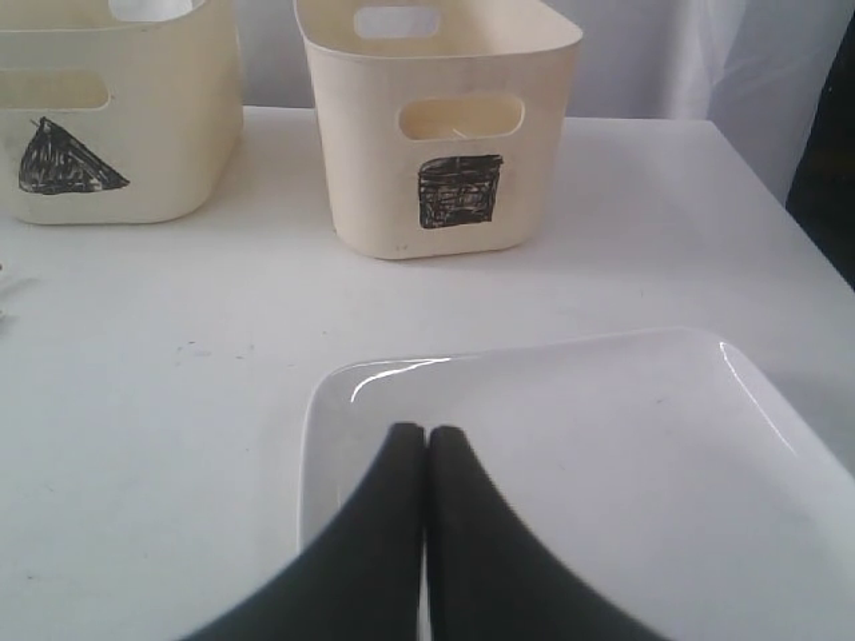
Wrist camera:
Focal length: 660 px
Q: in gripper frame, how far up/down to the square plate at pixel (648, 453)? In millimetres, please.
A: down 119 millimetres
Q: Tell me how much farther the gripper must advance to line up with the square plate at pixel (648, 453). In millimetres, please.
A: 182 millimetres
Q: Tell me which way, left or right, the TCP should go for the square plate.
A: right
